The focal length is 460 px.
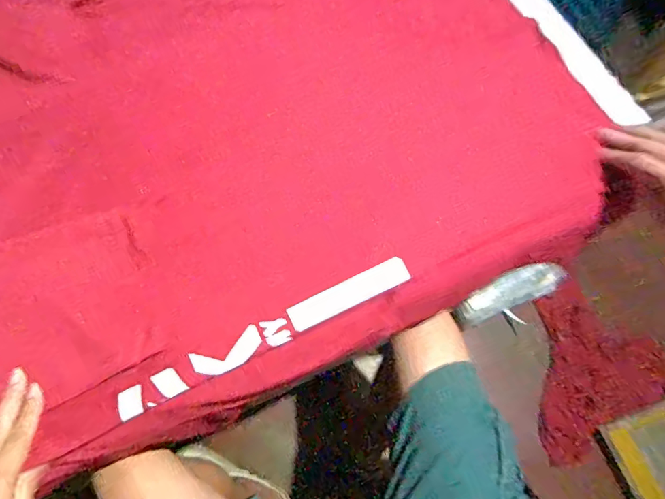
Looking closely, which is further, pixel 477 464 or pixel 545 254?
pixel 545 254

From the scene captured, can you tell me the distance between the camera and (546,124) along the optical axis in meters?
0.60

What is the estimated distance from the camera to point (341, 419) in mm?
682

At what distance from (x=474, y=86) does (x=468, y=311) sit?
25.39 inches

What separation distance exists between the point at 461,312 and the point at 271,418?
1.761 feet

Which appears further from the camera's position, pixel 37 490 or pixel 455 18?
pixel 455 18

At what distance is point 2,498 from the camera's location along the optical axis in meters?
0.36

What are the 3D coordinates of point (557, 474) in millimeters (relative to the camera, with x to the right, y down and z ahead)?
(556, 559, 1170)

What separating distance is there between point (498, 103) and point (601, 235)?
0.715 feet

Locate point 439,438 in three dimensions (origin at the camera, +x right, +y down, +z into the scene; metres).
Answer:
(0.144, 0.257, 0.634)

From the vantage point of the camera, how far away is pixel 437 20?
0.65 metres

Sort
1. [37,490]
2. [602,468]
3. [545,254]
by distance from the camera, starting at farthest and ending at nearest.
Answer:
[602,468], [545,254], [37,490]

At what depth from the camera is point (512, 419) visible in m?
1.23

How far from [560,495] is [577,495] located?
0.136ft

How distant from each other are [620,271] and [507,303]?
0.60 meters

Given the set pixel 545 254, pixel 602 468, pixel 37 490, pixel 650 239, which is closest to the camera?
pixel 37 490

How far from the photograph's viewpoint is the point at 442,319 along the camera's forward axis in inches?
26.53

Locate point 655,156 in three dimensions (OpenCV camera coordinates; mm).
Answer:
(339, -97, 508)

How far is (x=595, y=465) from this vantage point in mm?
1129

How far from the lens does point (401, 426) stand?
65.8 cm

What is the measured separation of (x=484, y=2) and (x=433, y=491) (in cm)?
64.3

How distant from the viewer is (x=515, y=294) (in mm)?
1187
